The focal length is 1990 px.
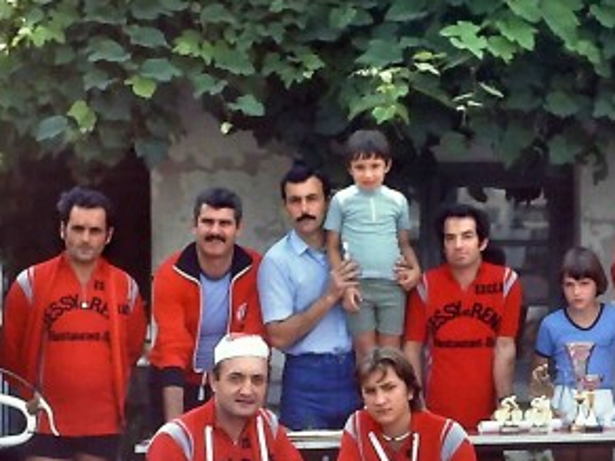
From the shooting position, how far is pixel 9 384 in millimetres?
8701

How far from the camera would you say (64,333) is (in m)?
8.46

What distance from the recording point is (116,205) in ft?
41.9

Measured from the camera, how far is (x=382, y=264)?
8.68 meters

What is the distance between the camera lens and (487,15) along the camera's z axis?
10.2m

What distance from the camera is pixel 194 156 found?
38.2 ft

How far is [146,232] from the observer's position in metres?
12.9

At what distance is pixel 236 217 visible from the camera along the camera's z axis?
28.1 ft

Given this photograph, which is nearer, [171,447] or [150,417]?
[171,447]

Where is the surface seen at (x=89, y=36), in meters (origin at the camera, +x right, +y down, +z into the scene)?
(-1.12, -1.00, 10.41)

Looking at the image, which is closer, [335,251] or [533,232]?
[335,251]

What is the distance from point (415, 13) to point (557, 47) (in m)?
0.75

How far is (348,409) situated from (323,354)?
276 millimetres

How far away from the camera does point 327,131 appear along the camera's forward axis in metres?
10.6

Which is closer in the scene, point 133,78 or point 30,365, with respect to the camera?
point 30,365

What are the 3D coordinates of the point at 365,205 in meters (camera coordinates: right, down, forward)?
(0.25, -0.11, 8.70)

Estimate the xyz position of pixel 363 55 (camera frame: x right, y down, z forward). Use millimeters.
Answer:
(289, -902, 10325)

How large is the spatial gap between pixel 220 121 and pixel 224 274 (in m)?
2.61

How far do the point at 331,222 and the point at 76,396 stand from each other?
1.33m

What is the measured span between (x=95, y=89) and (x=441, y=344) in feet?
8.63

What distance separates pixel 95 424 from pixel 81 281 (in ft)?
2.00
